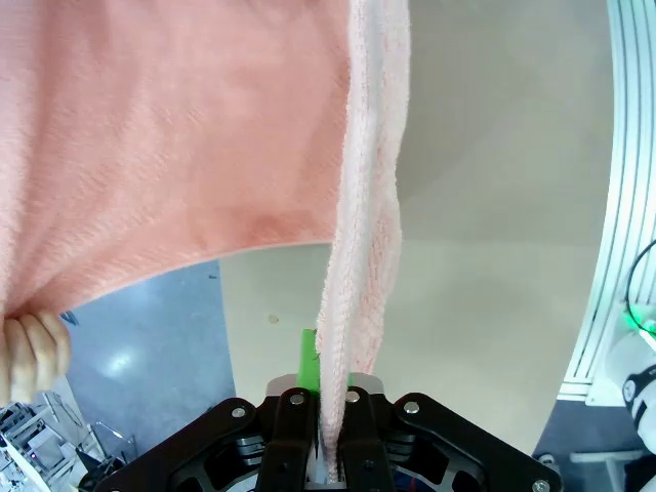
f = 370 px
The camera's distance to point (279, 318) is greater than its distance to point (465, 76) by 0.201 m.
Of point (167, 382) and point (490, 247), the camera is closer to point (490, 247).
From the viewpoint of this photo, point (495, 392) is 0.535 m away.
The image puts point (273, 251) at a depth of 0.589 m.
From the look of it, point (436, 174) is 0.472 m from the camera.
